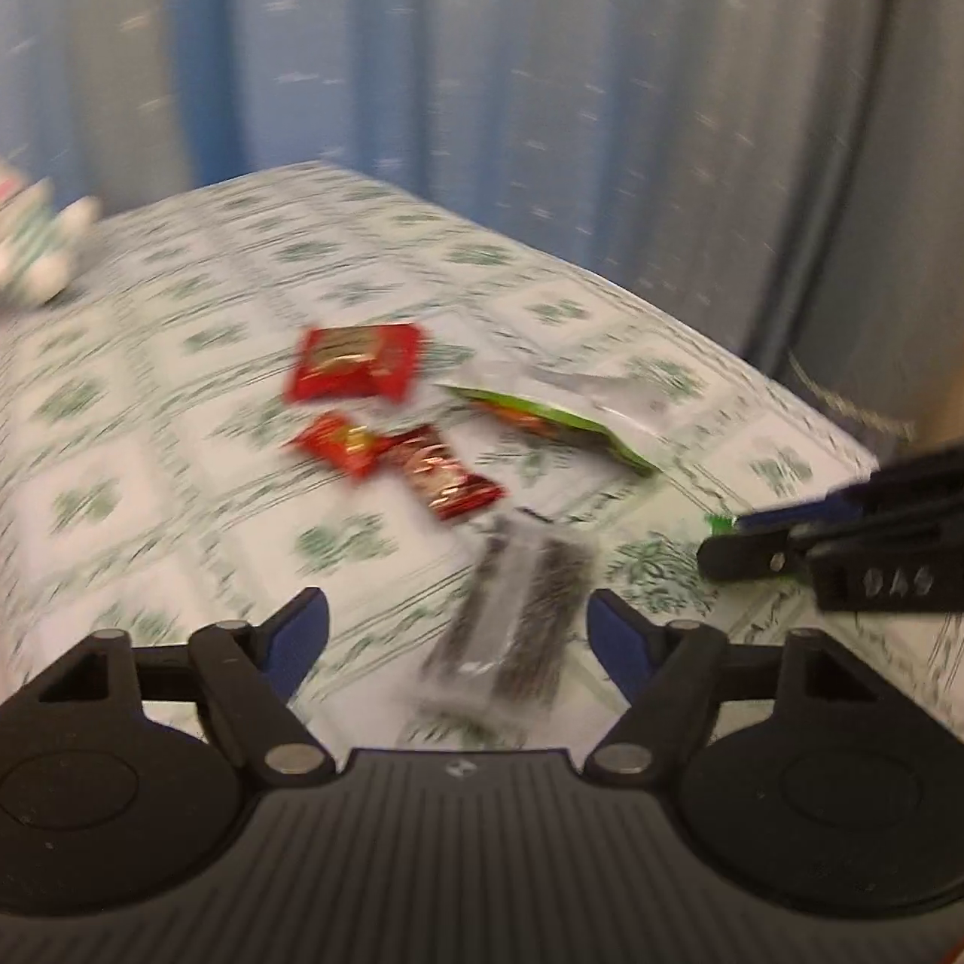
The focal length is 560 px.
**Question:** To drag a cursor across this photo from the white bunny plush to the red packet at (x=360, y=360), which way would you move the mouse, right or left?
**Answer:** right

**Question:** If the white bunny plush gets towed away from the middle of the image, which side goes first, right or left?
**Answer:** left

